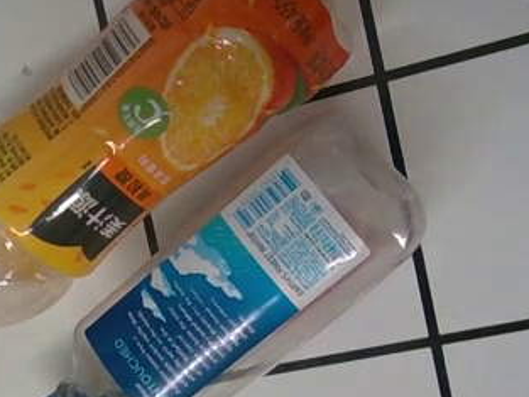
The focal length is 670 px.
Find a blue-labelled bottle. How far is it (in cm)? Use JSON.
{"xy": [320, 220], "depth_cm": 20.0}
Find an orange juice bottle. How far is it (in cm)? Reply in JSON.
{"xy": [230, 39], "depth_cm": 20.0}
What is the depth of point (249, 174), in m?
0.214
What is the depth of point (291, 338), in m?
0.215
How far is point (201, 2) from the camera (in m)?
0.199
